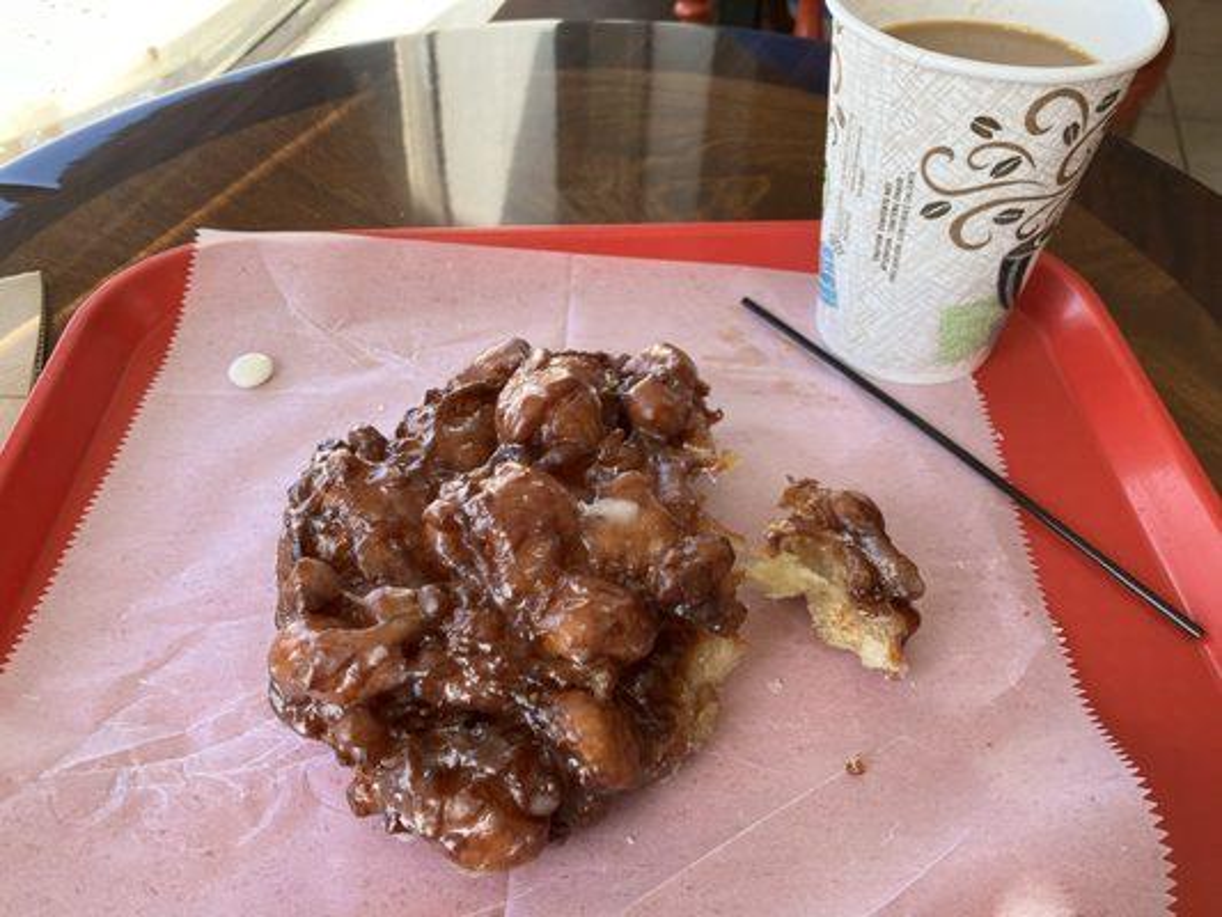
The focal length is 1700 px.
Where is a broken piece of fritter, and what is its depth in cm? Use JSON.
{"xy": [842, 574], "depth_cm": 45.0}
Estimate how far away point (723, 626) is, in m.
0.427
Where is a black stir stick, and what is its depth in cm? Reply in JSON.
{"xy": [987, 475], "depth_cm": 49.4}
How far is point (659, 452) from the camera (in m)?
0.454
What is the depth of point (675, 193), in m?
0.595
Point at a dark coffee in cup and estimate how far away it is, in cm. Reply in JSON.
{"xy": [991, 42], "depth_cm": 49.0}
